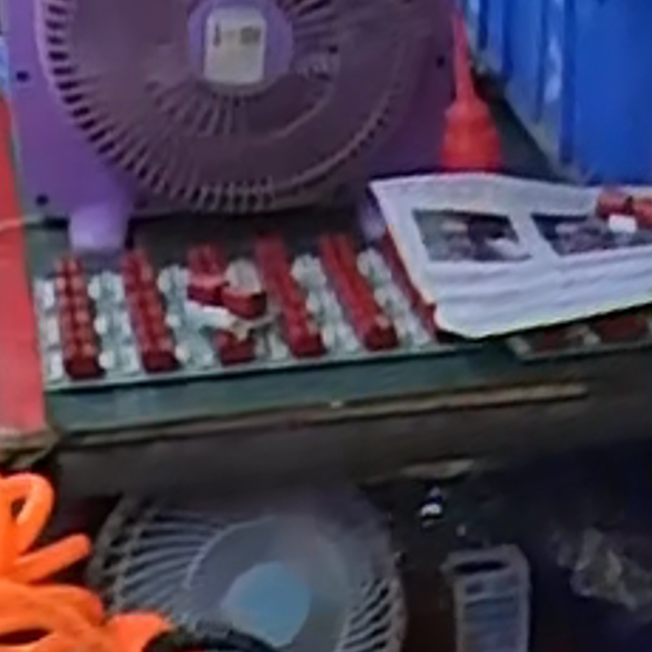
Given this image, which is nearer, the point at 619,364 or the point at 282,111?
the point at 619,364

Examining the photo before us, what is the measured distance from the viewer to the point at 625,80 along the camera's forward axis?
3.968 ft

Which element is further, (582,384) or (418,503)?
(418,503)

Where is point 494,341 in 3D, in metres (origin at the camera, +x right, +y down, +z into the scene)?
(0.102, 0.009, 0.986)

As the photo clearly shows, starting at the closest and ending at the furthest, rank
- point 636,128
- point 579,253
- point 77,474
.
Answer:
point 77,474 → point 579,253 → point 636,128

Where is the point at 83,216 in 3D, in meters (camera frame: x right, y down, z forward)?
(-0.172, -0.077, 1.188)

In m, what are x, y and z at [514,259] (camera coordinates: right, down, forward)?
(0.126, -0.044, 1.089)

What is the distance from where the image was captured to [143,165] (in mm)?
1177

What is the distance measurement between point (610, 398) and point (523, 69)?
524mm

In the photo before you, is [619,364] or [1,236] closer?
[619,364]

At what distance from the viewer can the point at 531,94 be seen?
1.453 m

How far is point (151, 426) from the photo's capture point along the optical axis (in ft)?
3.112

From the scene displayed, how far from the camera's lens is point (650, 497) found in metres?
1.459

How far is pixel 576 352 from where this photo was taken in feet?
3.292

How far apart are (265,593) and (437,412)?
160 mm

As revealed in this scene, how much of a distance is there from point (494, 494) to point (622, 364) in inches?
16.73

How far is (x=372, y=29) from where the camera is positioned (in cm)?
115.9

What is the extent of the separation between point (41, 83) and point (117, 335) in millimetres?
203

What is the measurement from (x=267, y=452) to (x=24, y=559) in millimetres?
431

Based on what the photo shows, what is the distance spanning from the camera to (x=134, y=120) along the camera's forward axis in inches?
45.00

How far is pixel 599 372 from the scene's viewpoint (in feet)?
3.296

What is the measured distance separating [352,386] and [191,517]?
13.4 centimetres

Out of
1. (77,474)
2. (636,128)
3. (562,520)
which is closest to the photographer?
(77,474)
